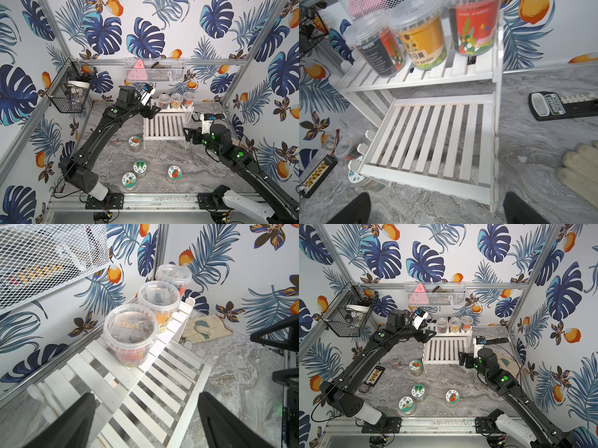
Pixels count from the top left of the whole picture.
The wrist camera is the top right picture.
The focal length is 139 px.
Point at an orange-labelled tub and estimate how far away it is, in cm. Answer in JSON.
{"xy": [422, 43], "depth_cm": 17.5}
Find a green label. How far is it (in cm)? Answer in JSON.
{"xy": [552, 105], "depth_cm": 39.5}
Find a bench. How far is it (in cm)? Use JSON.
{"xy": [547, 161], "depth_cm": 33.8}
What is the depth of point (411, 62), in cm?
23.8
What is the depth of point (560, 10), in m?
0.39
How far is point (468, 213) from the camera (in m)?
0.33
